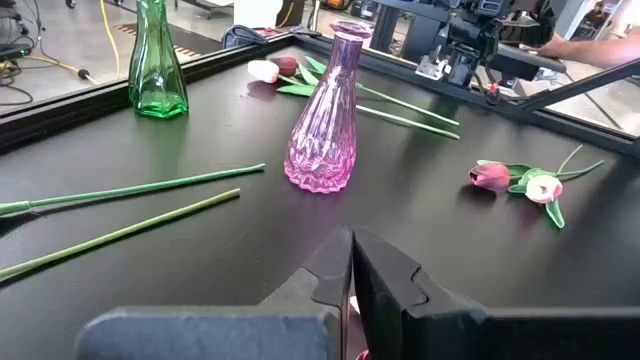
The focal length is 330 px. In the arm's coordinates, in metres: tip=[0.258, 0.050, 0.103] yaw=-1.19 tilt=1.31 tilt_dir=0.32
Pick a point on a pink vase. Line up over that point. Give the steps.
Pink vase: at (325, 119)
Going straight down, the gripper lands: below the picture
Gap right in the picture: about 0.001 m
Gap up in the picture: about 0.191 m
Picture right, in the arm's axes = (cos(yaw), sin(yaw)) = (cos(-1.19), sin(-1.19)) = (0.372, -0.928)
Picture up, in the arm's axes = (-sin(yaw), cos(yaw)) = (0.928, 0.372)
Move = gap right * picture right + gap up * picture up = 0.001 * (0.372, -0.928) + 0.191 * (0.928, 0.372) = (0.178, 0.070) m
New position = tip + move = (0.258, 0.050) + (0.178, 0.070) = (0.436, 0.120) m
Distance to move = sqrt(0.178^2 + 0.070^2) = 0.191 m
Already lined up (within 0.02 m)? 0.191 >= 0.02, so no
